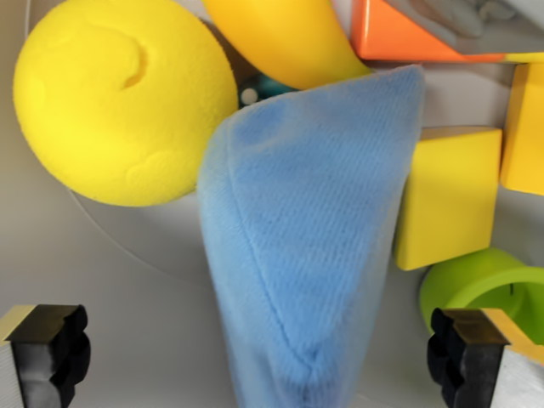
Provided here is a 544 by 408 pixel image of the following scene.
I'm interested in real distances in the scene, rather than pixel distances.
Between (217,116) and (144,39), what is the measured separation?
0.025 metres

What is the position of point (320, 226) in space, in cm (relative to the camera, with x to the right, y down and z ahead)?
(0.8, 0.4, 8.2)

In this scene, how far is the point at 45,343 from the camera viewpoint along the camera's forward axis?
90 mm

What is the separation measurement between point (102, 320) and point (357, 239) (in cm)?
13.0

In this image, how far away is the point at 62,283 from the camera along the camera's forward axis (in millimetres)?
166

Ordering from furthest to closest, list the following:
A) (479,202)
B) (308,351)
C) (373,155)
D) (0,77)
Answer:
(479,202) → (0,77) → (373,155) → (308,351)

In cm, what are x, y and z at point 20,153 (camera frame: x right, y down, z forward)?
(-8.1, -1.6, 13.6)

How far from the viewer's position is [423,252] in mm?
150

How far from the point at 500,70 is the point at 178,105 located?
0.380ft

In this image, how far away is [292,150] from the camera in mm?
97

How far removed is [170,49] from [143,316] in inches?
4.23

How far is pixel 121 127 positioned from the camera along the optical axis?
0.104 m

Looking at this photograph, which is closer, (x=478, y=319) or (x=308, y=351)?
(x=308, y=351)

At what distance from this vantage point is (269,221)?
3.24 inches

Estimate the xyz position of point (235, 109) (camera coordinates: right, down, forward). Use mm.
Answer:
(-13, -28, 127)

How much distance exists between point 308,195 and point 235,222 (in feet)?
0.051

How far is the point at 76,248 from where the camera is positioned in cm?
15.9

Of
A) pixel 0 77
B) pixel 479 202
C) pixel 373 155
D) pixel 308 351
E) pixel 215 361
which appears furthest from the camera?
pixel 215 361

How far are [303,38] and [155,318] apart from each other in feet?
0.389

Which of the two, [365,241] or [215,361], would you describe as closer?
[365,241]

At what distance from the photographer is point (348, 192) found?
0.295 ft

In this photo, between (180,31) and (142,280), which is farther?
(142,280)

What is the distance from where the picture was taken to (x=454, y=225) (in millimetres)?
151
